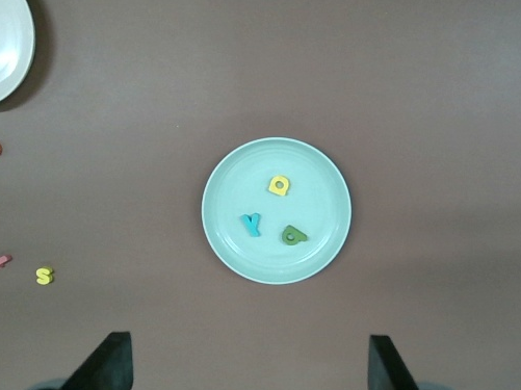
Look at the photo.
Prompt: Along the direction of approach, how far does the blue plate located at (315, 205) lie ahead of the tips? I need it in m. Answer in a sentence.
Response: Along the gripper's pointing direction, the blue plate located at (315, 205) lies ahead of the fingertips by 0.391 metres.

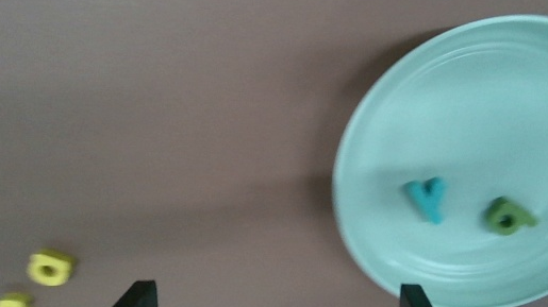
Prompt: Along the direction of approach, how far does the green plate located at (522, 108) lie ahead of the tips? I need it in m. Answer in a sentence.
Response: Along the gripper's pointing direction, the green plate located at (522, 108) lies ahead of the fingertips by 0.104 metres.

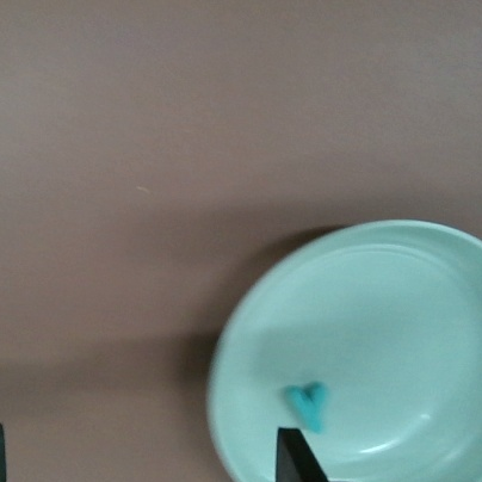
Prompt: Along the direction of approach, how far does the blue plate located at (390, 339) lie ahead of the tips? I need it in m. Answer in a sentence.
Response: Along the gripper's pointing direction, the blue plate located at (390, 339) lies ahead of the fingertips by 0.118 metres.

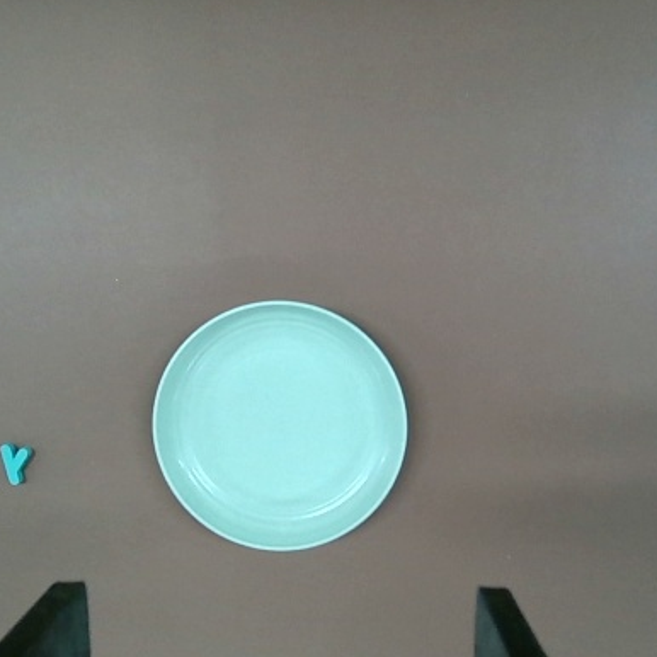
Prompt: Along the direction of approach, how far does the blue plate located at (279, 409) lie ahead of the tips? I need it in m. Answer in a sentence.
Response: Along the gripper's pointing direction, the blue plate located at (279, 409) lies ahead of the fingertips by 0.369 metres.

